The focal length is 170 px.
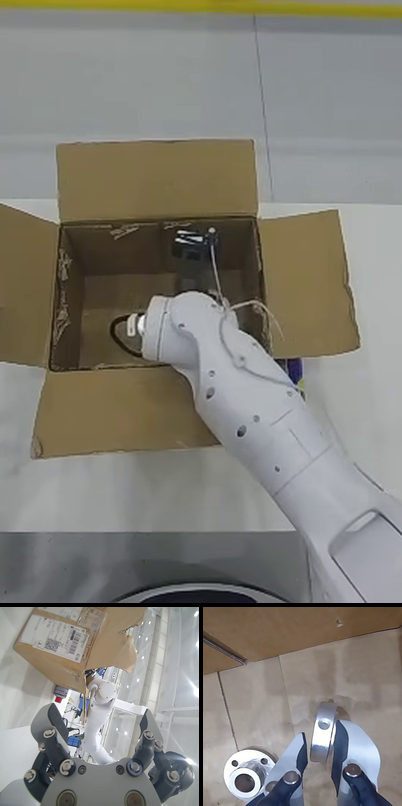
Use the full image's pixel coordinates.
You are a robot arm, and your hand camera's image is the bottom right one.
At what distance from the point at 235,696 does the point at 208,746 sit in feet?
0.201

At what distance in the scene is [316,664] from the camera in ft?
0.539

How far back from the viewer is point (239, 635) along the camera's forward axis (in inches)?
4.57

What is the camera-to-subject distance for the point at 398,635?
0.151 meters

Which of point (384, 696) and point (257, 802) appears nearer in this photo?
point (257, 802)

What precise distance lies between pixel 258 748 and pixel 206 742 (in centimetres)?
5.5

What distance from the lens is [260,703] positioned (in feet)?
0.573

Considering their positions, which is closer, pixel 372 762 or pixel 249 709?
pixel 372 762

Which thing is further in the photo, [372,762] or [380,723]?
[380,723]

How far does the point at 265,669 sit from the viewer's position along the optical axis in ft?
0.566

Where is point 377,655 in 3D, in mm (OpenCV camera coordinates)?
(70, -48, 154)

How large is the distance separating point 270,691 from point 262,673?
0.019 meters

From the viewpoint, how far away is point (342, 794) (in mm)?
79

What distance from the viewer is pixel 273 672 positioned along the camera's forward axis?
17.1cm

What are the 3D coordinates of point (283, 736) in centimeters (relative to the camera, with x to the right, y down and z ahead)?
(-2.0, 3.2, 17.2)

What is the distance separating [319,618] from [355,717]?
0.092m

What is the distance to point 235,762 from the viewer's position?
0.585ft
